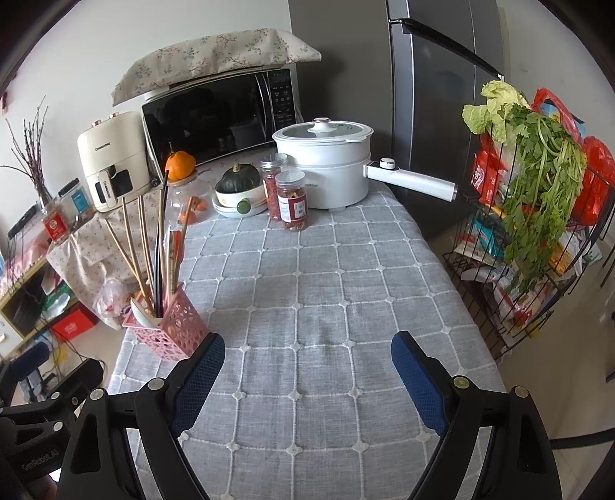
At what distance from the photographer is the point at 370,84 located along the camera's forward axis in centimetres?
52.2

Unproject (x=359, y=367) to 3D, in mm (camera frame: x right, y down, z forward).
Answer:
(64, 122, 277)

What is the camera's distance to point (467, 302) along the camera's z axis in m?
0.473

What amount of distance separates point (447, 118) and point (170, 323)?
872mm

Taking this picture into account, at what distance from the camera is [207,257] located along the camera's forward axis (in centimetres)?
46.2

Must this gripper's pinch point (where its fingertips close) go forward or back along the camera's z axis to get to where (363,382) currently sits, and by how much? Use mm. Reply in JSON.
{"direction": "forward", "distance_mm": 132}

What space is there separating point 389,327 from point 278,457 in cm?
22.4

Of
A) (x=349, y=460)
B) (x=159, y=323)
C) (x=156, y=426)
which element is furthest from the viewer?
(x=159, y=323)

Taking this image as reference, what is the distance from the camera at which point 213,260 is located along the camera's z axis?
1.491ft

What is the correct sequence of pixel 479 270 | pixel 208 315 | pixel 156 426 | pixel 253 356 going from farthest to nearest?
1. pixel 479 270
2. pixel 208 315
3. pixel 253 356
4. pixel 156 426

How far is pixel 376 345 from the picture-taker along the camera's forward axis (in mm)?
297

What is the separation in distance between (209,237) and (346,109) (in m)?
0.614

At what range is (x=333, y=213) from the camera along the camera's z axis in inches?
20.87

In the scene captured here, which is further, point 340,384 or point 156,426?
point 340,384

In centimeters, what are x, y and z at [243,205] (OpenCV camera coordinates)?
(-13.9, -13.9, 47.7)

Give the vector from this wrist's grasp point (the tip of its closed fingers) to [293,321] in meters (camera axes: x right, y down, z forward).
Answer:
(-0.024, 0.037, 0.210)

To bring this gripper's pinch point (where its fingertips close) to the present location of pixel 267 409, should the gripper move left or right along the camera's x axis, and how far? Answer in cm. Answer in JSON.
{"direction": "left", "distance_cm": 5.1}

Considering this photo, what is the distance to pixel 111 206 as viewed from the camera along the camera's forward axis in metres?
0.491

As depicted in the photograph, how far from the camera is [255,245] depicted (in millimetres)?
475

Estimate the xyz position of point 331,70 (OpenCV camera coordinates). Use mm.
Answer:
(77, -702, 608)

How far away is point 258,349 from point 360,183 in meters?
0.411

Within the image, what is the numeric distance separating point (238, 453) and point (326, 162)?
50.6cm

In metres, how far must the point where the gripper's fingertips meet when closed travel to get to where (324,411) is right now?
0.169

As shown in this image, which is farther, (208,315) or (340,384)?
(208,315)

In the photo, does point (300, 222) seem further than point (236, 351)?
Yes

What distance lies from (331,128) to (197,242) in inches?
15.96

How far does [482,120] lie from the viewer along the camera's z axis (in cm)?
24.8
